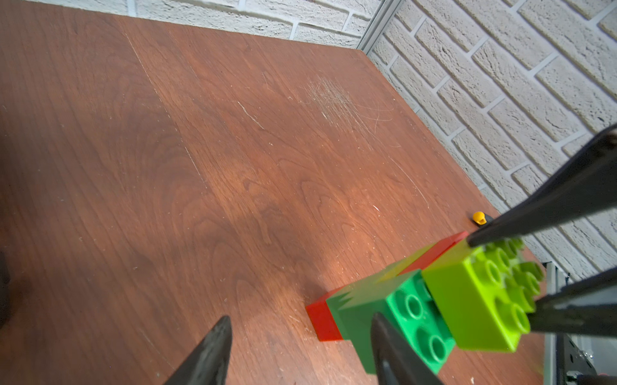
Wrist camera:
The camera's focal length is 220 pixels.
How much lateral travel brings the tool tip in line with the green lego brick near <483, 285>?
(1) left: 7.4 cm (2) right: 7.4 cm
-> (2)
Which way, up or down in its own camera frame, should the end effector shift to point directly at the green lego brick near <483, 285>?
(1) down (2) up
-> (2)
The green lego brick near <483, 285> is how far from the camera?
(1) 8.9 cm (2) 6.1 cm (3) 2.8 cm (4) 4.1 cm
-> (1)
